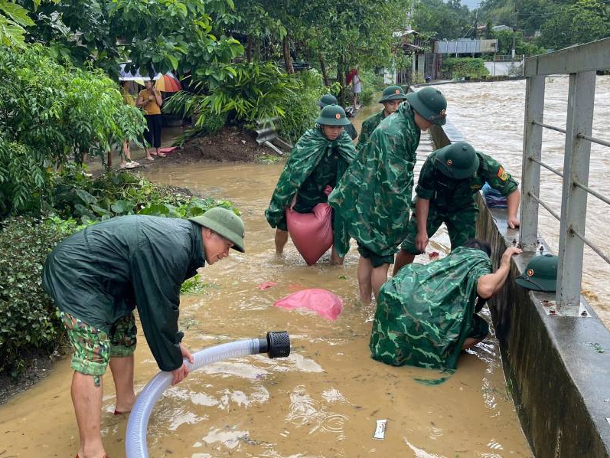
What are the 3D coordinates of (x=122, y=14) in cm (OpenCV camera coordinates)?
(-187, -221, 709)

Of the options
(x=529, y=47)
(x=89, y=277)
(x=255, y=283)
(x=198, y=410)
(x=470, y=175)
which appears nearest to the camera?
(x=89, y=277)

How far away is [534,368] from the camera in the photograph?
3.27 m

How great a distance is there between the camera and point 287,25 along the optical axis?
1294cm

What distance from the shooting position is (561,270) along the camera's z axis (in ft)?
10.7

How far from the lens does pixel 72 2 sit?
6934 mm

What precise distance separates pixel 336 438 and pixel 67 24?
18.4ft

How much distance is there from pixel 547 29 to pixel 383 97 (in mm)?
50568

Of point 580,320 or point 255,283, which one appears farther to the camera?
point 255,283

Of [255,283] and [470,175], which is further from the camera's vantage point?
[255,283]

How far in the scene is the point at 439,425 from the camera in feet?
11.1

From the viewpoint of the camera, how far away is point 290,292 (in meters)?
5.49

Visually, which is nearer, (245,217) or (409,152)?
(409,152)

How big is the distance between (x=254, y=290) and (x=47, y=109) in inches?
87.0

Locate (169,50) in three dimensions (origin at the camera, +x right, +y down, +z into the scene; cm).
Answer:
(-144, -190, 733)

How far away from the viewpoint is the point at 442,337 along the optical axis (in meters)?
3.85

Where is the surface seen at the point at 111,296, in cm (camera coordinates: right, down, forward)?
(-87, 30, 309)

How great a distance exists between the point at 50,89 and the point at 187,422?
3289 millimetres

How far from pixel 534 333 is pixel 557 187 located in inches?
262

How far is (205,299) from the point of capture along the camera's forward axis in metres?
5.29

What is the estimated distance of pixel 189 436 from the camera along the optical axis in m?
3.33

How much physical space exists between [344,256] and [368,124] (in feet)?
6.96

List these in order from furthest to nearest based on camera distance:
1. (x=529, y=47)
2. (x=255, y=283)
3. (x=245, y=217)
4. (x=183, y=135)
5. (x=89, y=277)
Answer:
(x=529, y=47) → (x=183, y=135) → (x=245, y=217) → (x=255, y=283) → (x=89, y=277)
